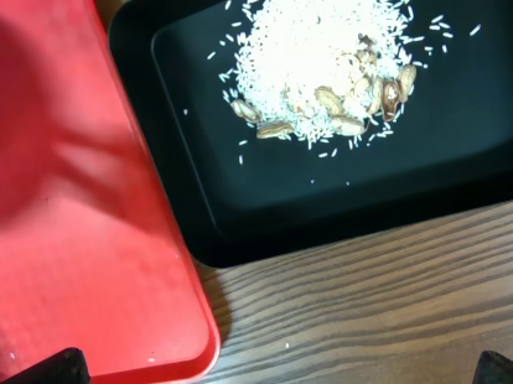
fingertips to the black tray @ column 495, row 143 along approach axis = 19.8 centimetres
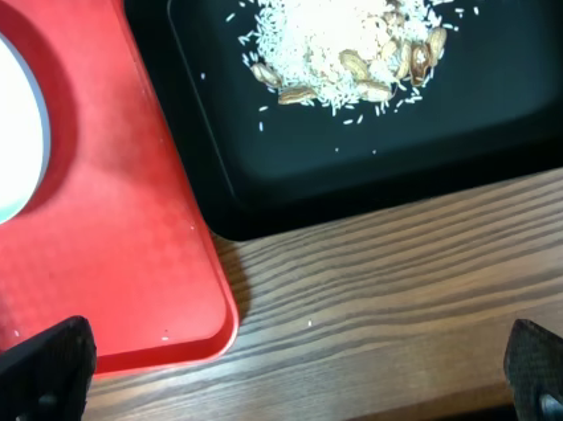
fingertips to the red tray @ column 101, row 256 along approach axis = 23.4 centimetres
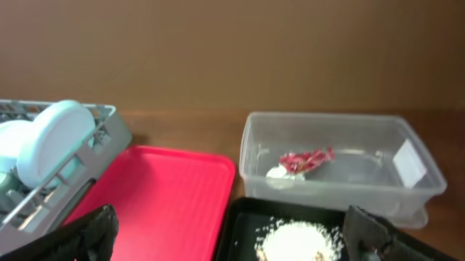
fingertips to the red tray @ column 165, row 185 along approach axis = 34.2 centimetres
